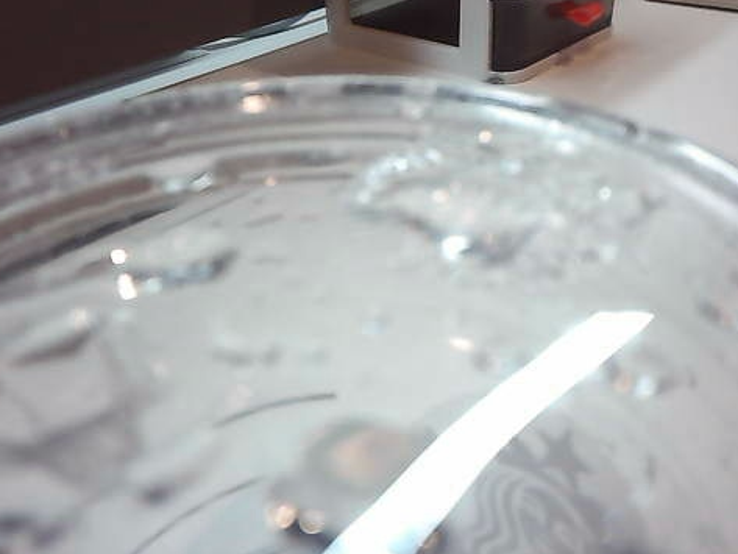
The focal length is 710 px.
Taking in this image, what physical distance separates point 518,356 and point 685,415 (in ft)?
0.169

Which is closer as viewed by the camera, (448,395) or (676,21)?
(448,395)

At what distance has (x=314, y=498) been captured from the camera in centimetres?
18.7

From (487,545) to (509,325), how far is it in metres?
0.086

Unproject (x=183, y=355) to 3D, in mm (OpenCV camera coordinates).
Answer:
(-62, 26, 240)

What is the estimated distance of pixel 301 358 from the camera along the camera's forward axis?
23.5 centimetres

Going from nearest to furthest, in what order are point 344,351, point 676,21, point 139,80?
1. point 344,351
2. point 139,80
3. point 676,21

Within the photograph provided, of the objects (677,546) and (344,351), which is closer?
(677,546)

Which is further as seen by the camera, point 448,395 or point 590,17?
point 590,17

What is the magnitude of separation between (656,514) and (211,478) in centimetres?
11.6

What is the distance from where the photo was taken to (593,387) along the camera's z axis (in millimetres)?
214

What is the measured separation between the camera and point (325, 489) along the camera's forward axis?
19.0 centimetres

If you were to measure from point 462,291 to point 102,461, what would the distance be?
13.2 centimetres

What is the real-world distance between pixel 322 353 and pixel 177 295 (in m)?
0.067

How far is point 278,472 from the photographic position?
19.6 centimetres

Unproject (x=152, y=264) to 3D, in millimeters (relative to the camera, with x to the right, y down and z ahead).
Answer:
(-87, -5, 287)

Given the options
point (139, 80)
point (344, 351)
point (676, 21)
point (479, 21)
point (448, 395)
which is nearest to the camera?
point (448, 395)

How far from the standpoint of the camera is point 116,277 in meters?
0.282

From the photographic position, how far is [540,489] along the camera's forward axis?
18.5cm

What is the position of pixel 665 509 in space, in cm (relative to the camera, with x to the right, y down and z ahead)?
(7.4, 5.8, 17.7)

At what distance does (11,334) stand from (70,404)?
5.0 centimetres

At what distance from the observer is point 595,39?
1.544 ft

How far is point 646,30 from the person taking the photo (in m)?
0.491
